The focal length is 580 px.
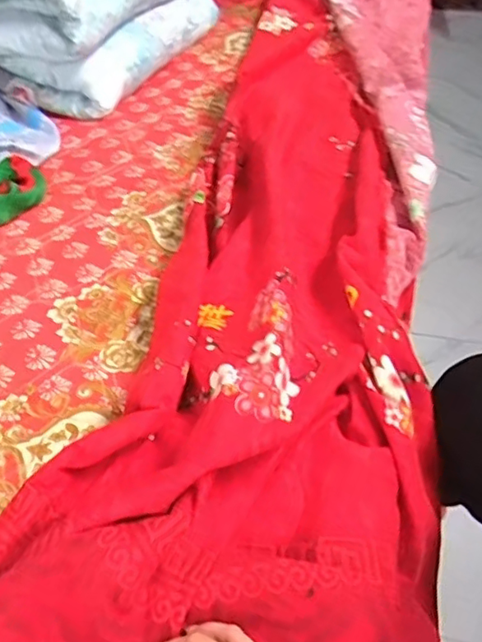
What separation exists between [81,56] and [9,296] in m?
0.401

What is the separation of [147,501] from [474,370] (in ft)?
1.164

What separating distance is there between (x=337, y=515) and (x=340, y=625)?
81mm

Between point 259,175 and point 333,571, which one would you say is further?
point 259,175

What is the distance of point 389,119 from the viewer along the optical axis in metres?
0.825

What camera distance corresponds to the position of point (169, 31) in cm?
99.6

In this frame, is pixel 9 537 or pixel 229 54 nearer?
pixel 9 537

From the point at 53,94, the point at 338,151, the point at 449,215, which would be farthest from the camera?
the point at 449,215

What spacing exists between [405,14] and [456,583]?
950 mm

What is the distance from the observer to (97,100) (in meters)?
0.909

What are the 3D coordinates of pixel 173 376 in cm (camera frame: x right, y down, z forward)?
(-6.0, 5.0, 50.5)

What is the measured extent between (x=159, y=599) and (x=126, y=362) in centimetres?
24.7

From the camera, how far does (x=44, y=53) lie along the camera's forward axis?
865 millimetres

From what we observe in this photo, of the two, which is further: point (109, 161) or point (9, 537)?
point (109, 161)

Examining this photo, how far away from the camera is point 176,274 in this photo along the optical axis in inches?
23.51

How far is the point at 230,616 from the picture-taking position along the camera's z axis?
0.405 metres

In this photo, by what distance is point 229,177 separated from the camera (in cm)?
74.5

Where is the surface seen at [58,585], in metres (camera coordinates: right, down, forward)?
(-0.129, 0.187, 0.392)

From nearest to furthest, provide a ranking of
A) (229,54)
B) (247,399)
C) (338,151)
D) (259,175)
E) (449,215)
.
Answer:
(247,399)
(259,175)
(338,151)
(229,54)
(449,215)

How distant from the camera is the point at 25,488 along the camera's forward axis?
1.473ft

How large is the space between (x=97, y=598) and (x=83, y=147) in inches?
26.45

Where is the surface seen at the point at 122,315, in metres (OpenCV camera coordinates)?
(-0.129, -0.006, 0.631)

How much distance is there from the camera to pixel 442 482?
2.292 feet
